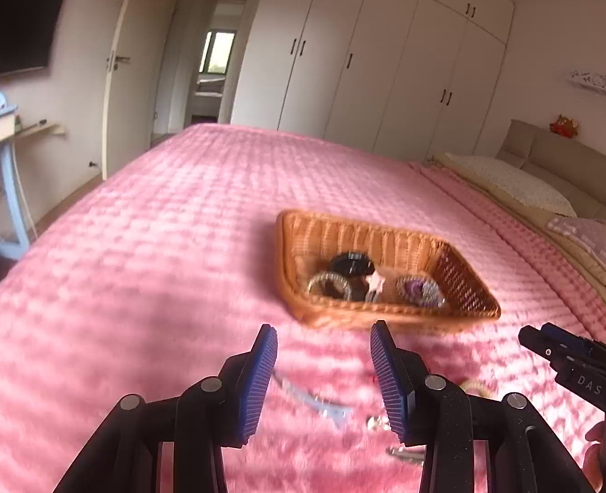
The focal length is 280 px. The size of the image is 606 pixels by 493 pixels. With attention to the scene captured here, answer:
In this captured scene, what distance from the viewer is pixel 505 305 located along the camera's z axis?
0.418 meters

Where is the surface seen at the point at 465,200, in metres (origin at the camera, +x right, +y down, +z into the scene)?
(0.667, -0.200, 1.014)

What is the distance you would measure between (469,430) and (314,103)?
2124 millimetres

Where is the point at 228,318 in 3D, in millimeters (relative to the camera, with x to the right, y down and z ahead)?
(-77, 73, 275)

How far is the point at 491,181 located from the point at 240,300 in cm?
129.7

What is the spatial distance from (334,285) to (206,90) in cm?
467.8

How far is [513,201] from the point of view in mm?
940

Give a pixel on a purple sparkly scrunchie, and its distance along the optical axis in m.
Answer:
[419,292], 0.347 m

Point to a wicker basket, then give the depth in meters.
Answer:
(467, 279), 0.362 meters

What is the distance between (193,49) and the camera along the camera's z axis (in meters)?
2.807

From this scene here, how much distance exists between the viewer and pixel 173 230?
0.387 m

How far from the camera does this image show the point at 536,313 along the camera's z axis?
1.376ft

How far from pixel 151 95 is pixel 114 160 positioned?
2.884 feet

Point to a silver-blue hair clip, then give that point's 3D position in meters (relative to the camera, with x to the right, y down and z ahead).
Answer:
(321, 400), at (0.014, 0.132, 0.217)

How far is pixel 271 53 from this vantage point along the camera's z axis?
1631 mm

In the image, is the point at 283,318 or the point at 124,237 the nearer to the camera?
the point at 283,318

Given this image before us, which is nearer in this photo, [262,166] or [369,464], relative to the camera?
[369,464]

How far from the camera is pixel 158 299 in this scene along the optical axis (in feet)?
0.890

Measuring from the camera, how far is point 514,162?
1.427m

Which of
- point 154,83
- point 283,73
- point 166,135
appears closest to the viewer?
point 283,73
